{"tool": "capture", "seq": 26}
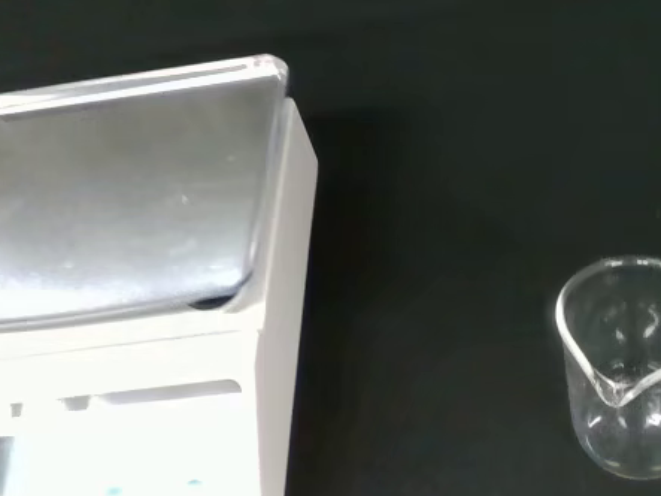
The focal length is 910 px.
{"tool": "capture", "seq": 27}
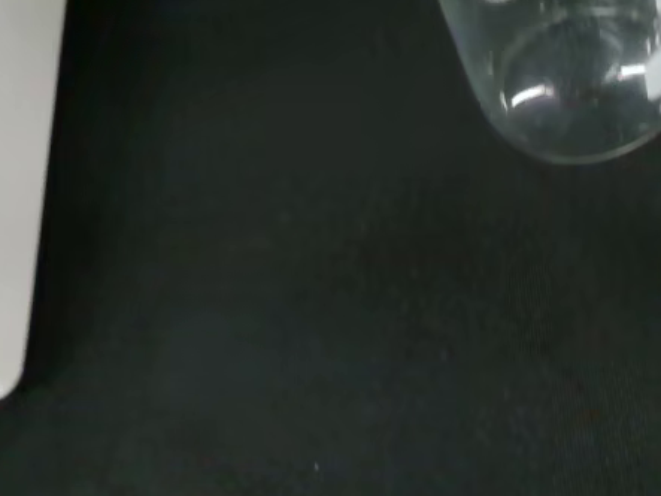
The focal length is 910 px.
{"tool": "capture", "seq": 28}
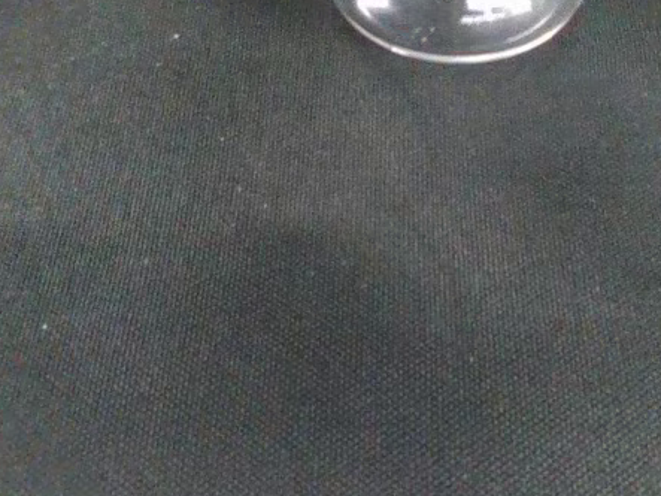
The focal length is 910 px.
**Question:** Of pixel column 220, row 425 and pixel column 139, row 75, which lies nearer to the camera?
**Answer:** For pixel column 220, row 425 versus pixel column 139, row 75, closer to the camera is pixel column 220, row 425.

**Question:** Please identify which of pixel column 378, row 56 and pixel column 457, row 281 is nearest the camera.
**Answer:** The nearer to the camera, of pixel column 378, row 56 and pixel column 457, row 281, is pixel column 457, row 281.

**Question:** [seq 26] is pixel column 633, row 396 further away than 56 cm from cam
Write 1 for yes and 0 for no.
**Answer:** 0

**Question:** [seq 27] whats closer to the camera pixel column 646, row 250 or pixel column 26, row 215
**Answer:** Between pixel column 26, row 215 and pixel column 646, row 250, the nearer to the camera turns out to be pixel column 646, row 250.

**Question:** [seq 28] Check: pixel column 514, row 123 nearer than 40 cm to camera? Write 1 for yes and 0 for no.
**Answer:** 1

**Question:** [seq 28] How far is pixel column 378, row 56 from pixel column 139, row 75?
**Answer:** The segment joining pixel column 378, row 56 and pixel column 139, row 75 has a length of 4.2 cm.

